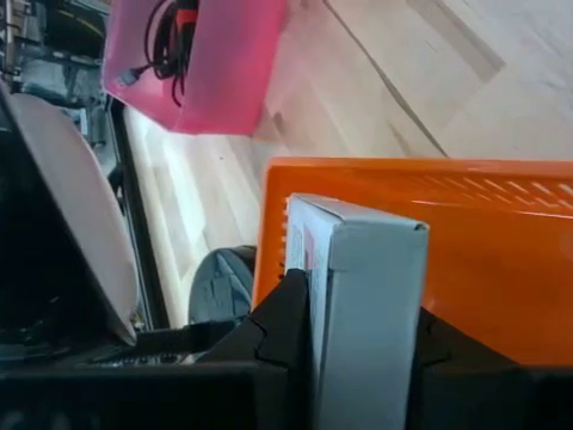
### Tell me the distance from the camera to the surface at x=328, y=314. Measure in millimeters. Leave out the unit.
61

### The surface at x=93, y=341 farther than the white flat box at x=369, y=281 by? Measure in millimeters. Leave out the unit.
83

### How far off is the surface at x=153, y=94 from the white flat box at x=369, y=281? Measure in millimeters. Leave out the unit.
441

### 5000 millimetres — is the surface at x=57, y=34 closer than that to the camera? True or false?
true

